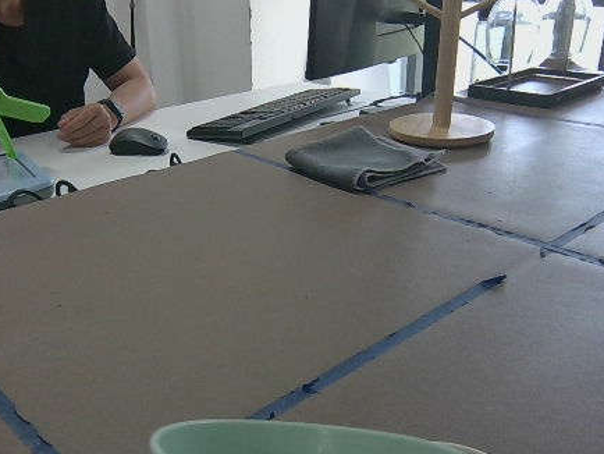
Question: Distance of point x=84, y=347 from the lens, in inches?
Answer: About 15.3 inches.

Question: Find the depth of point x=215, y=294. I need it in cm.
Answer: 45.2 centimeters, roughly.

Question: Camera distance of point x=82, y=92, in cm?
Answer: Roughly 137.2 centimeters from the viewpoint.

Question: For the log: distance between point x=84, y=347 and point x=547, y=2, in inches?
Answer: Estimated: 42.2 inches.

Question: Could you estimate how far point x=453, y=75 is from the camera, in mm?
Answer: Estimated at 815 millimeters.

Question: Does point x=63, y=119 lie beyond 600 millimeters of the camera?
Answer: Yes.

